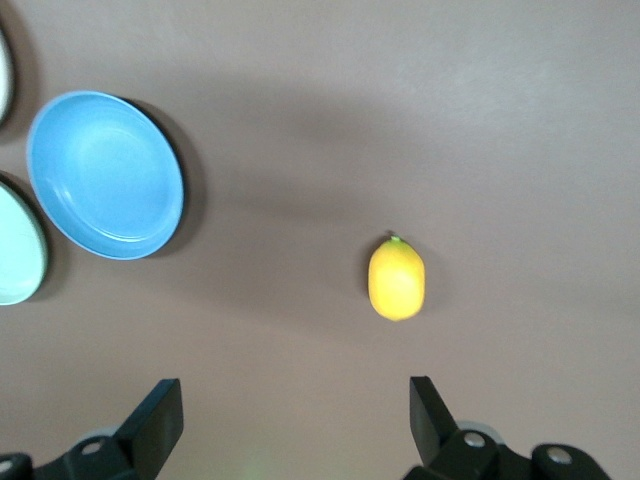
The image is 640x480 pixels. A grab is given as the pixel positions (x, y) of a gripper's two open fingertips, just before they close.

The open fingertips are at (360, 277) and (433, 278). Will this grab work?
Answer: Yes

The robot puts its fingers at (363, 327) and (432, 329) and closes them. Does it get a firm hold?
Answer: No

